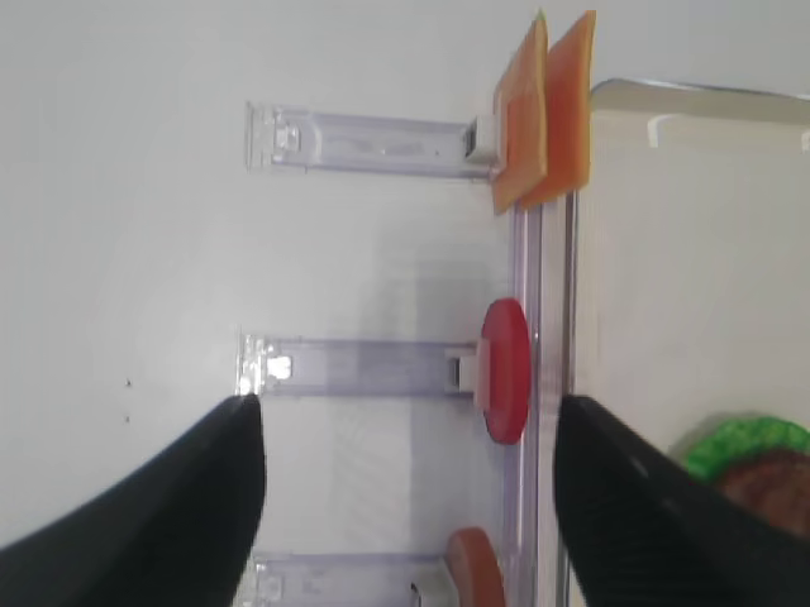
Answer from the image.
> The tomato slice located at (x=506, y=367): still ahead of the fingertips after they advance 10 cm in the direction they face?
yes
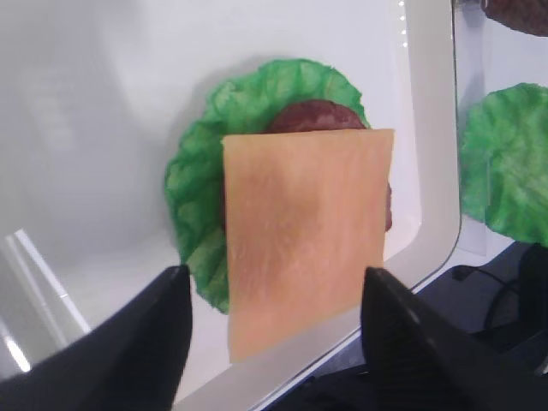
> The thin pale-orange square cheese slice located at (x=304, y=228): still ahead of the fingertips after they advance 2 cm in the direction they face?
yes
